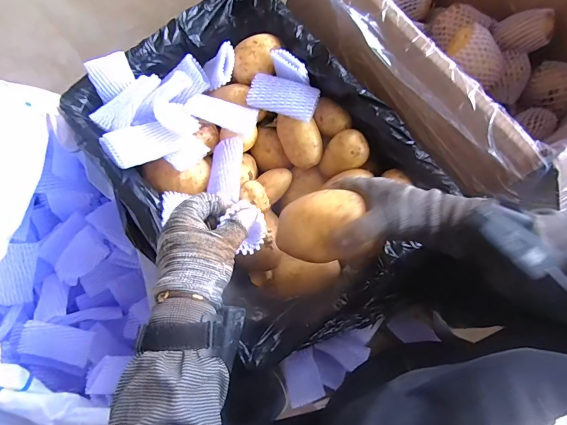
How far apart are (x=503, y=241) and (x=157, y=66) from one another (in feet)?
1.72

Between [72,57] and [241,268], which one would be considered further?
[72,57]

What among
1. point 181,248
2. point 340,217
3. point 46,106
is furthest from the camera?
point 46,106

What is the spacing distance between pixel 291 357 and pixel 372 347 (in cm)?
15.3

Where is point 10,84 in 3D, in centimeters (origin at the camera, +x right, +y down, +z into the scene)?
(-44.7, -21.1, 58.3)

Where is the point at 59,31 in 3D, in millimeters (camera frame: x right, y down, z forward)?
(-548, -447, 864)

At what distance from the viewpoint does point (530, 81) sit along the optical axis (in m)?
0.56

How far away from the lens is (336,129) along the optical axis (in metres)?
0.53

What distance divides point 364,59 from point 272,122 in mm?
169

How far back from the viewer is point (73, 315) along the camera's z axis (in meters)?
0.60

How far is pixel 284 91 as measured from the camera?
1.689ft

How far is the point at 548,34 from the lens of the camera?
530mm

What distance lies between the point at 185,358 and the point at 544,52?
720 mm

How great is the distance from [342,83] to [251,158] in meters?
0.19

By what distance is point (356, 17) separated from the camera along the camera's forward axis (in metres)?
0.46

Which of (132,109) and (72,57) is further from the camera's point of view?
(72,57)

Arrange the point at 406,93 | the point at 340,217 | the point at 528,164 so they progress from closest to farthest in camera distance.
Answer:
the point at 340,217 → the point at 528,164 → the point at 406,93

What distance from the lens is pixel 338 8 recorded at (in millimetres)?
469

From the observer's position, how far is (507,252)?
0.885 feet

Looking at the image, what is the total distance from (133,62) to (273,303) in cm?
41.3

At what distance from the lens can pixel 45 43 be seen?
865 millimetres

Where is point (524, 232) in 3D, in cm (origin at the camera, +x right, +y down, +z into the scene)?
(19.6, 1.6, 27.5)

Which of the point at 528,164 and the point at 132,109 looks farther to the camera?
the point at 132,109
